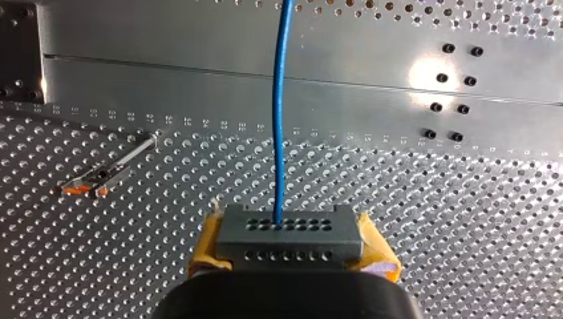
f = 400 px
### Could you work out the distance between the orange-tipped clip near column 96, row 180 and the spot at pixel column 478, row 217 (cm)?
around 41.1 cm

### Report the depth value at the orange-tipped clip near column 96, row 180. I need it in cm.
around 30.3 cm

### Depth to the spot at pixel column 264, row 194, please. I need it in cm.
around 46.4 cm

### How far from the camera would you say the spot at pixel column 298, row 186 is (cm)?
around 45.9 cm

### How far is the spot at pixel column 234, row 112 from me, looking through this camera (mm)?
around 433 mm

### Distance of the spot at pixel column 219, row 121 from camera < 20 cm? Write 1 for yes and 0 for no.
0

